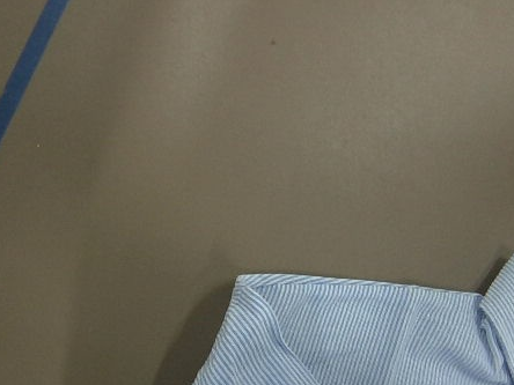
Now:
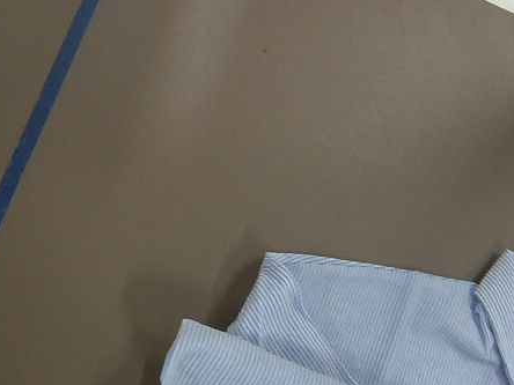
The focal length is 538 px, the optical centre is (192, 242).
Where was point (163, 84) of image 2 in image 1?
[153, 77]
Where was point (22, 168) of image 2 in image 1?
out of view
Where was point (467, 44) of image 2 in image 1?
[501, 41]
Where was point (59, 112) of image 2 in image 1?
[27, 106]
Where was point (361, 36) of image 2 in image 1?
[383, 27]
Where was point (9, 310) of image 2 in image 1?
out of view
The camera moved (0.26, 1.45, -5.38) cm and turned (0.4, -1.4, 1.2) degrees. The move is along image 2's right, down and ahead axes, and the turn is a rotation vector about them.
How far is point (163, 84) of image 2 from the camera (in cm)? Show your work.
Same point in image 1: (153, 77)
Lens distortion: small
With the camera's turn undone = (153, 77) rotated by (-0.4, 1.4, -1.2) degrees = (163, 82)
Shift in y = 82 - 84 = -2 px, too small to triangulate
Estimated depth ≈ 35.3 cm
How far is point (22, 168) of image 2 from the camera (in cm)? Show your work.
Same point in image 1: out of view, so can't triangulate
Estimated depth ≈ 32.9 cm
